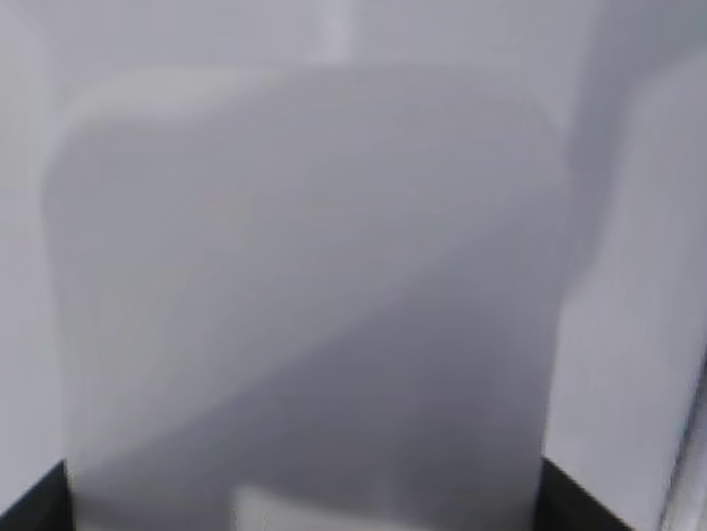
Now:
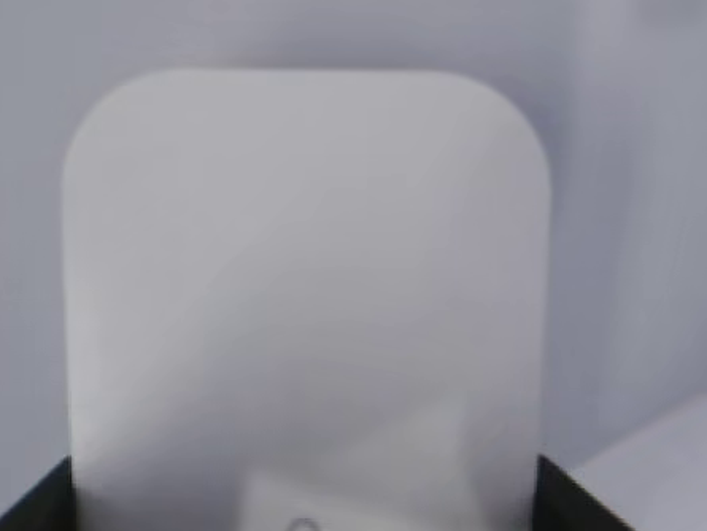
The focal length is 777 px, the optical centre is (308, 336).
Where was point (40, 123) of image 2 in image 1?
out of view
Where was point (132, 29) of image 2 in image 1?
out of view
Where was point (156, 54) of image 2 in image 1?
out of view
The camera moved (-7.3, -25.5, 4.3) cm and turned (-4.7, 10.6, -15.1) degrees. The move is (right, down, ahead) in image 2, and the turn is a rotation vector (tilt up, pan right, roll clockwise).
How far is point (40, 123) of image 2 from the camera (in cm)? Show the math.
Match in image 1: out of view, so can't triangulate
Estimated depth ≈ 12.5 cm
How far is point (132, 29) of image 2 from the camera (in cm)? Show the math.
Match in image 1: out of view, so can't triangulate
Estimated depth ≈ 12.1 cm
